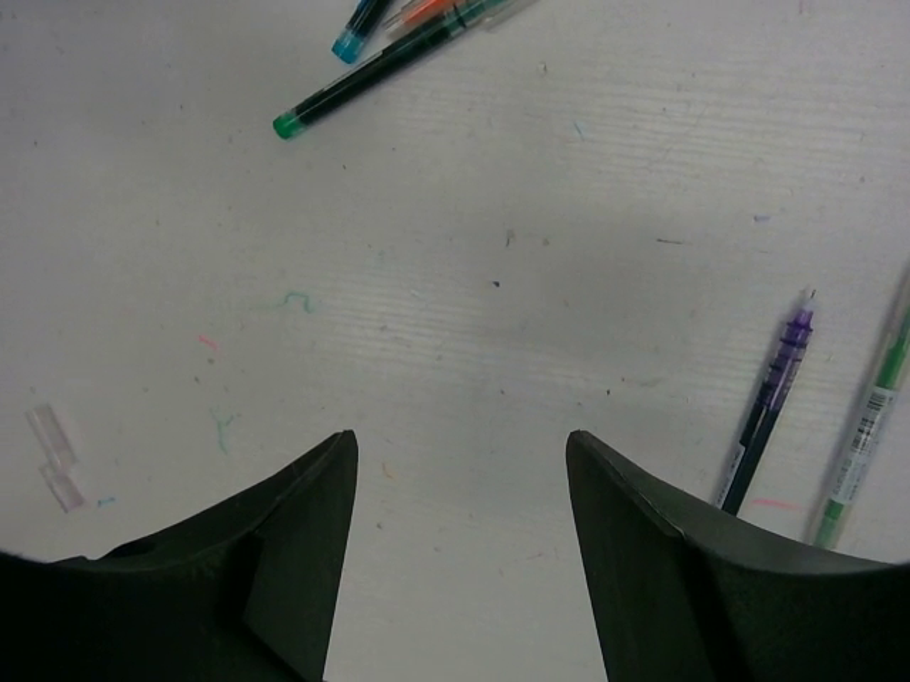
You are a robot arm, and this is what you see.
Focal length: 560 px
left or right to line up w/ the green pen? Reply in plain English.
The green pen is positioned to the gripper's right.
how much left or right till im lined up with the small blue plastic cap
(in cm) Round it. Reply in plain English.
Measured sideways from the fingers, the position of the small blue plastic cap is 5cm left.
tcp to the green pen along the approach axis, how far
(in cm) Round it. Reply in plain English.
The forward distance from the fingertips along the gripper's axis to the green pen is 3cm.
